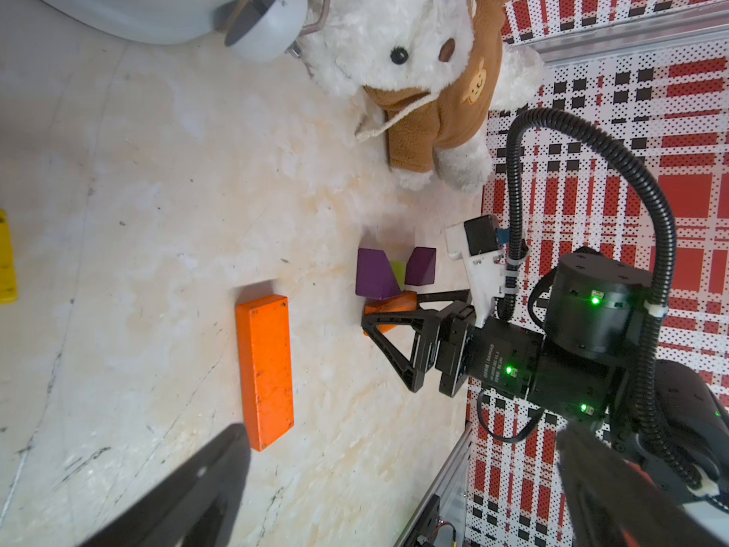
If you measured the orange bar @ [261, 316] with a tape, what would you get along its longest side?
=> ~0.092 metres
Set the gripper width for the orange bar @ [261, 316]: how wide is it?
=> ~0.031 metres
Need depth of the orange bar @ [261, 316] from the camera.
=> ~0.194 metres
